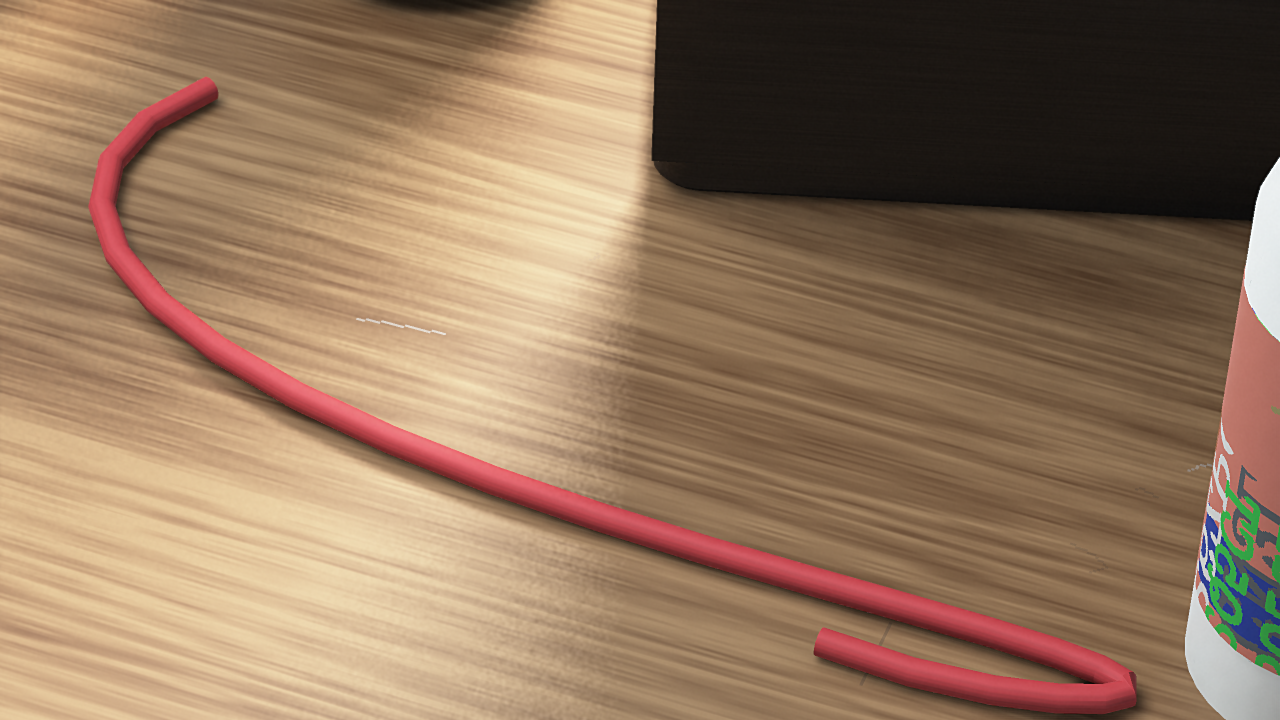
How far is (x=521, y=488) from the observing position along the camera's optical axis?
2.203 ft

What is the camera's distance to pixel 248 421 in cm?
68.8

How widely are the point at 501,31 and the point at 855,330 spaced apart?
106 millimetres

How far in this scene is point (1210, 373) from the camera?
70.5cm

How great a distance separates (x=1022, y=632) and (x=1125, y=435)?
0.187 ft

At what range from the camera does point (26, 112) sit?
75.1 centimetres

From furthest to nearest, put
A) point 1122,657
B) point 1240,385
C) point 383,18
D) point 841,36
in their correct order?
point 383,18 > point 841,36 > point 1122,657 > point 1240,385

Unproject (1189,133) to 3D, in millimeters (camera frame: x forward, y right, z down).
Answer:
(720, 96, -40)

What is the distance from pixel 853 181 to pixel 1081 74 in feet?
0.16

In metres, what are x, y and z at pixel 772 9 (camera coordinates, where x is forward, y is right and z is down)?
(0.703, 0.023, -0.060)

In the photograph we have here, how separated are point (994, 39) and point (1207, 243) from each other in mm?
59

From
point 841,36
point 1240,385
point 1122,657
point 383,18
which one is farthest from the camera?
point 383,18

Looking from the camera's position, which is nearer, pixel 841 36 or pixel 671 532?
pixel 671 532

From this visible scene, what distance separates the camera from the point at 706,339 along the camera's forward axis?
27.87 inches

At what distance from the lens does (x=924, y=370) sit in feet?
2.31

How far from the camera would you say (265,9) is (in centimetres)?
77.7

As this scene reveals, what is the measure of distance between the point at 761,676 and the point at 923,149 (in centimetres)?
12.2

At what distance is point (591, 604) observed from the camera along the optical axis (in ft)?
2.16

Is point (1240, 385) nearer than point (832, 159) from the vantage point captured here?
Yes

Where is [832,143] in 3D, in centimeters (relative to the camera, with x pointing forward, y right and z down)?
(72.6, 3.4, -3.8)

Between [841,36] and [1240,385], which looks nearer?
[1240,385]

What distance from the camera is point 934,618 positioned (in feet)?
2.14
